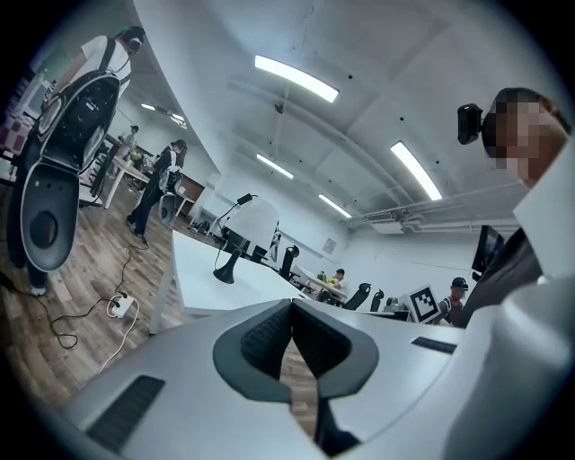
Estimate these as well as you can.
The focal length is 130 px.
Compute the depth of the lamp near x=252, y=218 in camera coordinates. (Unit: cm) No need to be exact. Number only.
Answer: 51
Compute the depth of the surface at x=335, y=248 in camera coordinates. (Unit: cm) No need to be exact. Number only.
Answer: 521
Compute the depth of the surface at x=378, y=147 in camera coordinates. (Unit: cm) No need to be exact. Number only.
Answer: 226
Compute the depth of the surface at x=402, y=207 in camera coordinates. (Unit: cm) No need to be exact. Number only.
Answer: 252
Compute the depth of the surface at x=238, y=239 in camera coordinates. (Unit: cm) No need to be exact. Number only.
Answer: 190
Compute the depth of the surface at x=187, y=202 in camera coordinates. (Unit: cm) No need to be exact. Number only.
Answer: 450
